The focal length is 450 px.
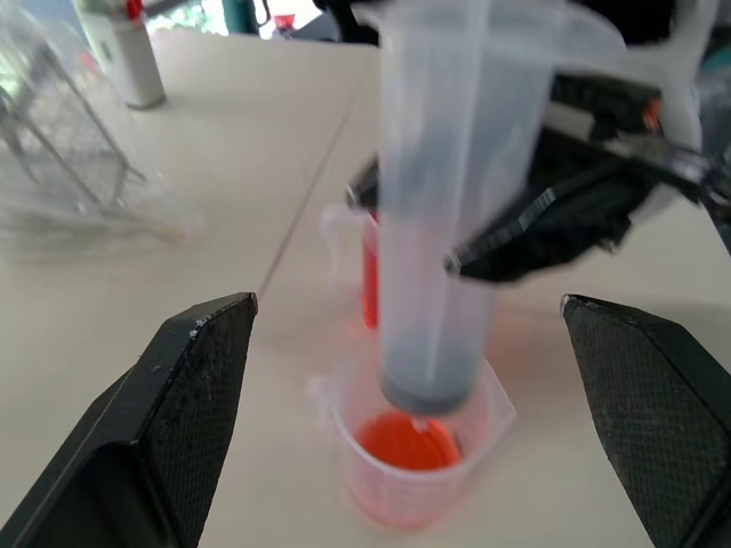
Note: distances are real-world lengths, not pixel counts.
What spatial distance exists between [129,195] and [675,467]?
0.408 metres

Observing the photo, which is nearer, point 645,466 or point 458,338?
point 645,466

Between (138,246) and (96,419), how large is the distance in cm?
34.7

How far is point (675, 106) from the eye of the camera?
142 millimetres

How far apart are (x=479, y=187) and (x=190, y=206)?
34.6cm

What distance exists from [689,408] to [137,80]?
1.977ft

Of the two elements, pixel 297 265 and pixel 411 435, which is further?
pixel 297 265

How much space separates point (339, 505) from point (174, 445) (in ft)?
0.667

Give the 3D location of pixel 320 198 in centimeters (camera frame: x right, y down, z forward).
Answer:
(-4.3, -7.4, 42.2)

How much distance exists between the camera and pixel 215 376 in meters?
0.076

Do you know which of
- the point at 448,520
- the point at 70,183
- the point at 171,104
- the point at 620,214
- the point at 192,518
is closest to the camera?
the point at 192,518

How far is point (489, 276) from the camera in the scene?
0.113m

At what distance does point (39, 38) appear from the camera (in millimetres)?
291

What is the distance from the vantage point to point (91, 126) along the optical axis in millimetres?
337

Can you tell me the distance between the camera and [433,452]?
9.85 inches

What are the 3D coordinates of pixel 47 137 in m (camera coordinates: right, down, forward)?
(-0.212, -0.093, 0.294)

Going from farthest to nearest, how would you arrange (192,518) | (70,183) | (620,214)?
1. (70,183)
2. (620,214)
3. (192,518)

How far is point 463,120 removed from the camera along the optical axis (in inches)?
4.26

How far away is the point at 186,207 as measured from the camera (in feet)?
1.320

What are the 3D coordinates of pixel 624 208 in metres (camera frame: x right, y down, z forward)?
(0.072, -0.019, 0.125)

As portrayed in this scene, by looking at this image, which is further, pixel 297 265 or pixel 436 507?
pixel 297 265

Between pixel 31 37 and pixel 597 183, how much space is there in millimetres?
348

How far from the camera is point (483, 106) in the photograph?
10.6 cm
